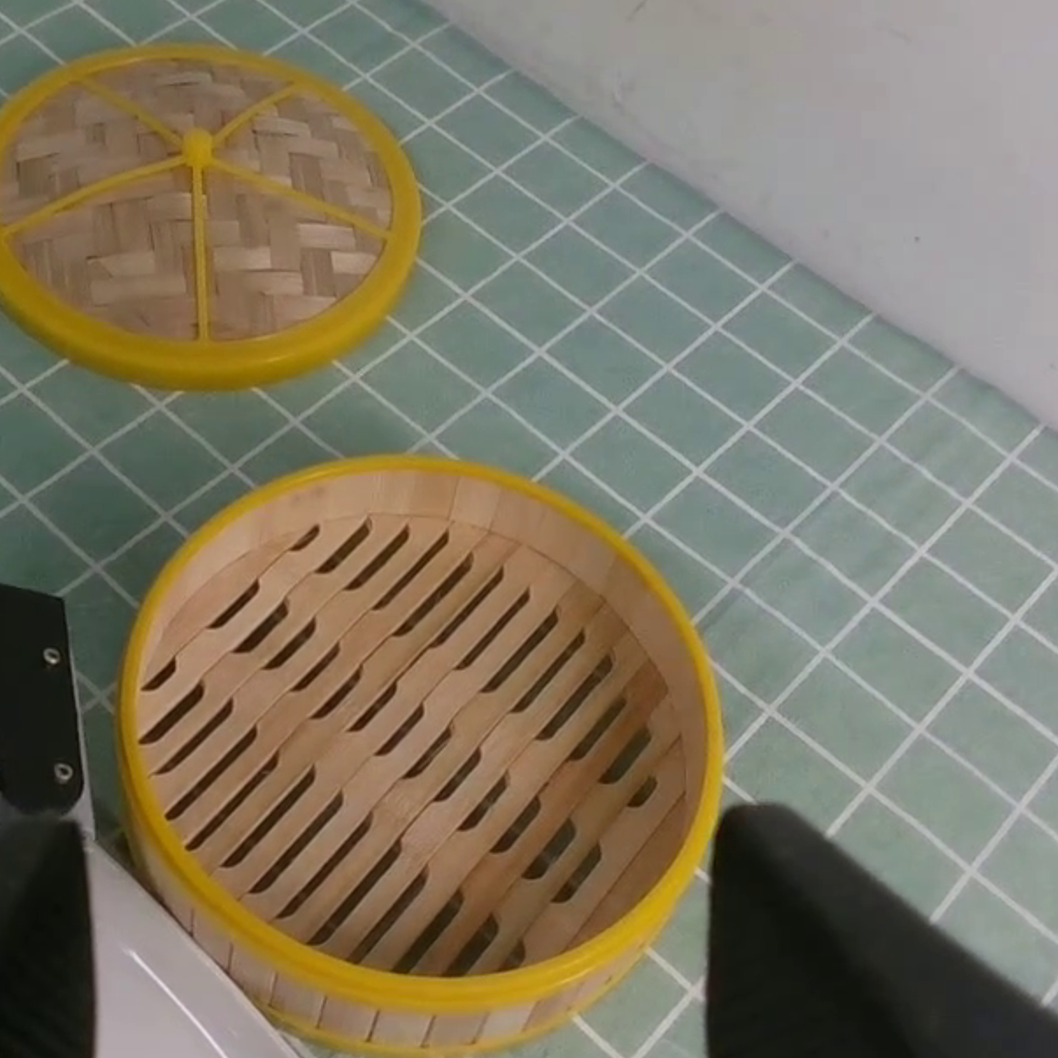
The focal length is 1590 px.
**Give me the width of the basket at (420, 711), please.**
about 22.5 cm

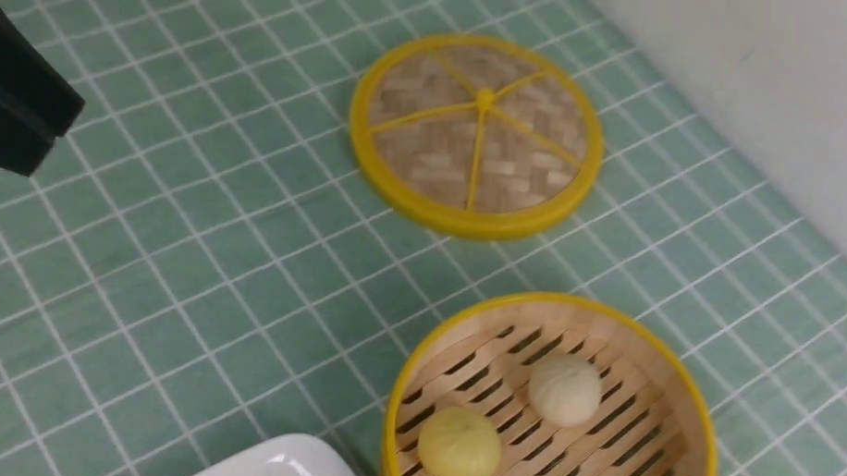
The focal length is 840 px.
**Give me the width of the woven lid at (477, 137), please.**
about 22.1 cm

